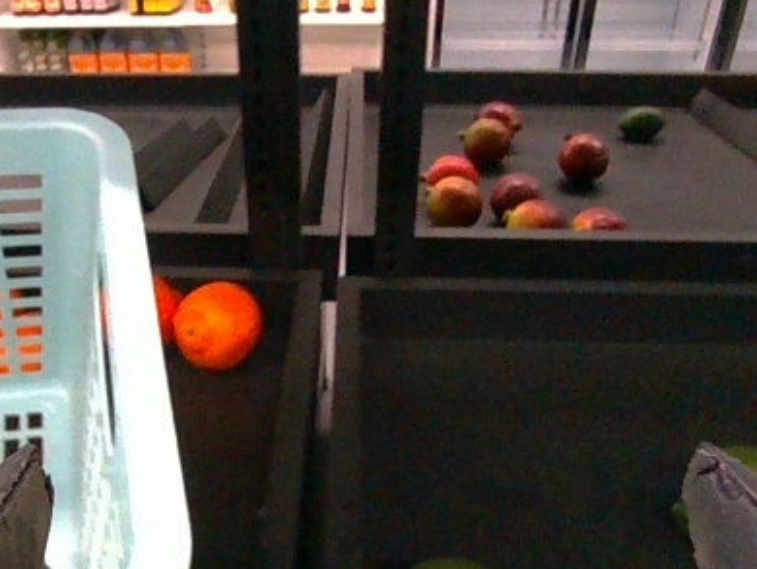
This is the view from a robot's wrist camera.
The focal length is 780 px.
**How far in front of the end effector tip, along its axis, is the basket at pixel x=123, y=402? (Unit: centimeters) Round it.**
14

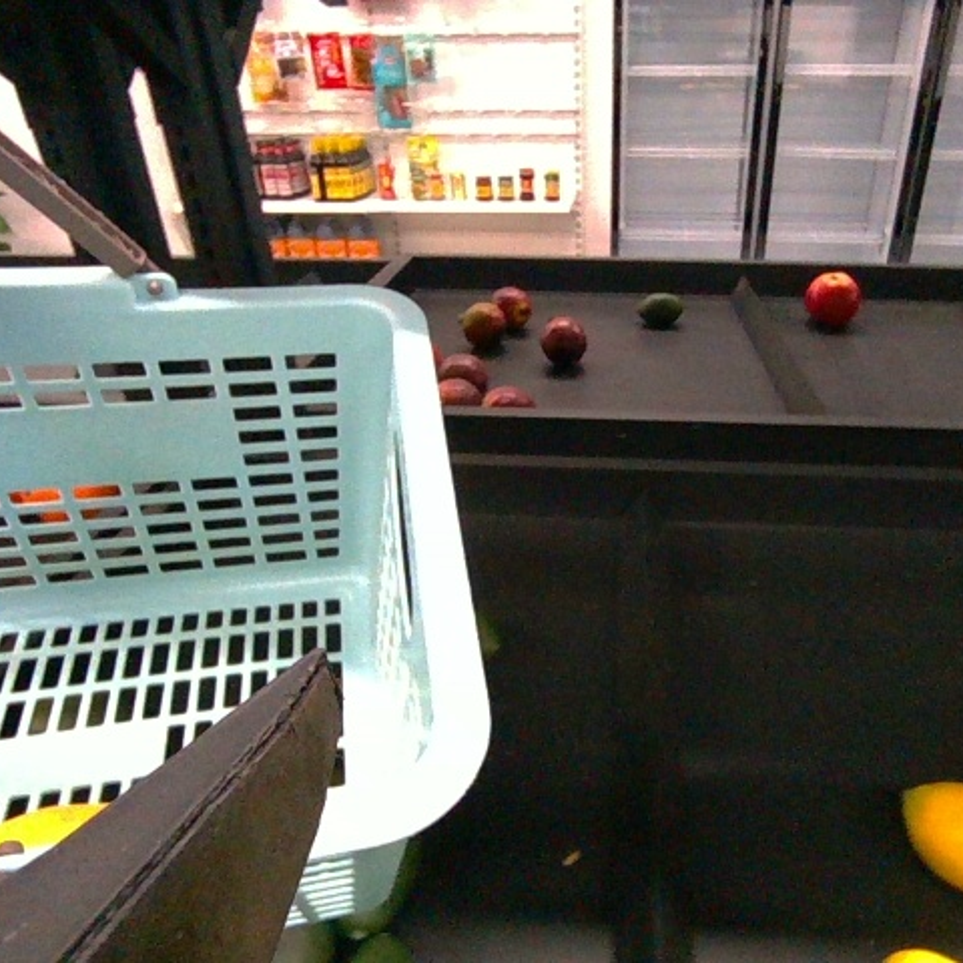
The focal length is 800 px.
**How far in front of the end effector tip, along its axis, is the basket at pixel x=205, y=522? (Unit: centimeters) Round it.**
30

